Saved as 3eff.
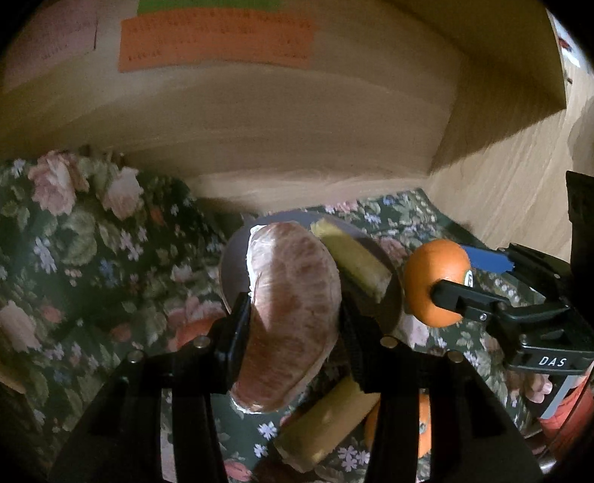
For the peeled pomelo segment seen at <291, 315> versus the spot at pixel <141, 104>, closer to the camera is the peeled pomelo segment seen at <291, 315>.
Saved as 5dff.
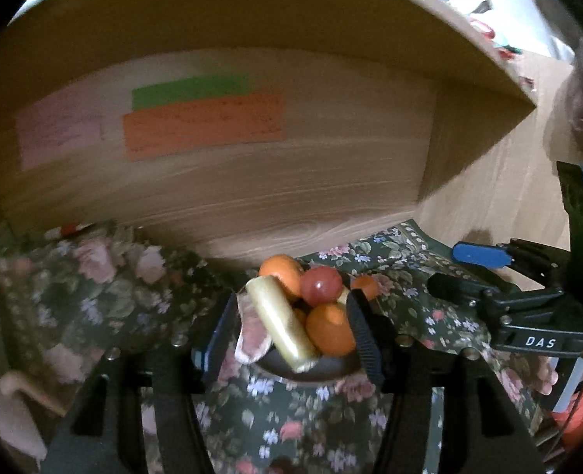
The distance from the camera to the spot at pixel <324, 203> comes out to 38.2 centimeters.
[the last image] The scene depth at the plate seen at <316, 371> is 22.6 centimeters.
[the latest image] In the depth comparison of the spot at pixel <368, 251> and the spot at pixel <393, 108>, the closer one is the spot at pixel <393, 108>.
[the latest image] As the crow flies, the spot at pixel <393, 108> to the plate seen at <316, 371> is 40.0 centimeters.
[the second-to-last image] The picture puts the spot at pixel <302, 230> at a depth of 12.1 centimeters.
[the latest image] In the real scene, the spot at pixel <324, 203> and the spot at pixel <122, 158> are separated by 30.4 centimeters, point to point.
